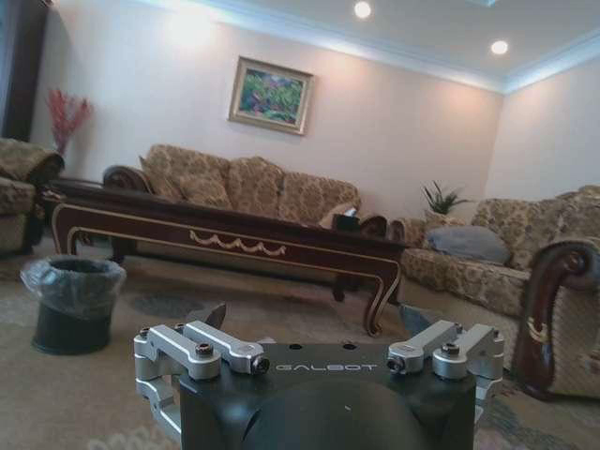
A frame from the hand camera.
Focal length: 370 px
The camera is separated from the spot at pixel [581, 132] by 311.3 cm.
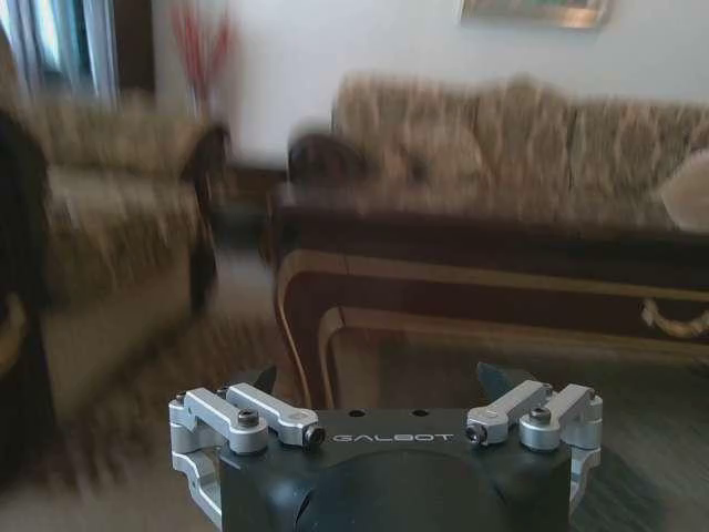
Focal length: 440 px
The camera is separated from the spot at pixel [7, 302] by 62.0 cm.
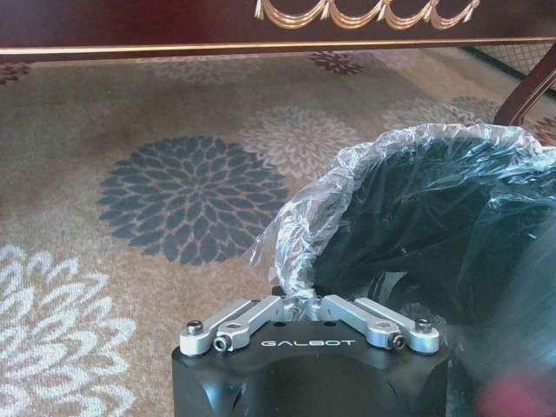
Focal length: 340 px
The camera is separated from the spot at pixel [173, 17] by 40.8 cm.
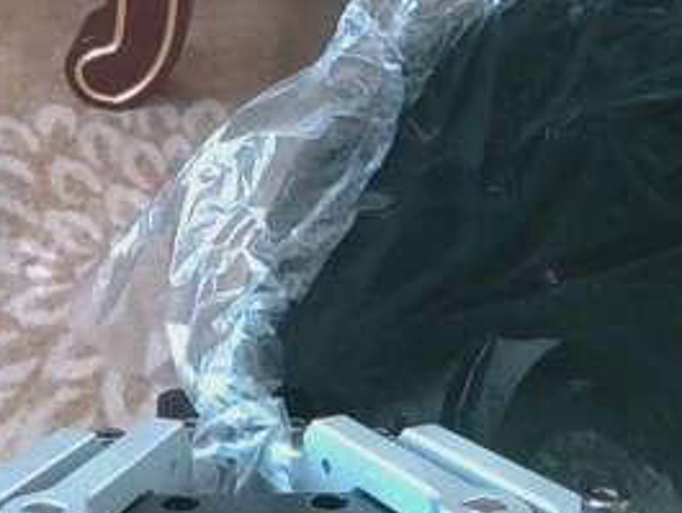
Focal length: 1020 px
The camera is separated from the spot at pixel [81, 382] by 64.2 cm.
